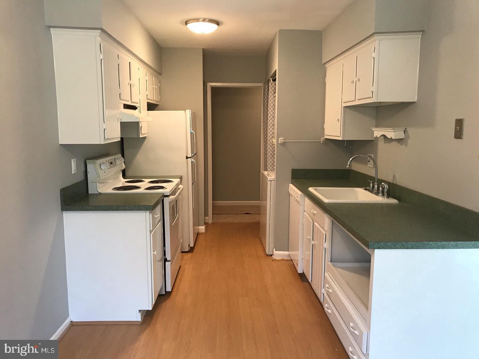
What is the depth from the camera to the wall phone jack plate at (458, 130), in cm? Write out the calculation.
Edge pixels: (459, 118), (458, 139)
Physical span across the view ≈ 12.3 cm
Apparent span = √((459 - 458)² + (139 - 118)²) = 21 px
Focal length ≈ 390 px
Depth = focal length · physical span / apparent span = 390 · 12.3 / 21 = 228.4 cm
